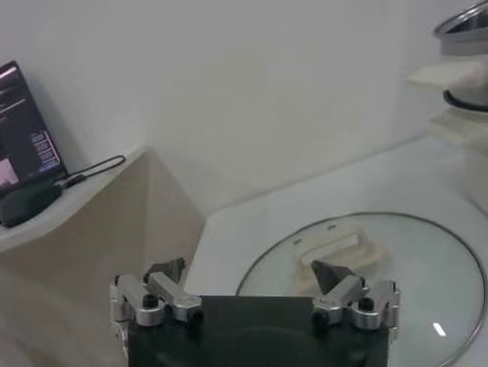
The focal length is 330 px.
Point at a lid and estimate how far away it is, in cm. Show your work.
Location: (397, 247)
Edges: (289, 236), (481, 325)
Size in pixels = sqrt((481 - 289)^2 + (325 - 236)^2) = 212 px
Actual size: about 26.5 cm
Distance from the camera = focal length * actual size / size in pixels = 330 * 26.5 / 212 = 41.2 cm
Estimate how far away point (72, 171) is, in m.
0.743
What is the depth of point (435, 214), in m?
0.430
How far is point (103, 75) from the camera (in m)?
0.660
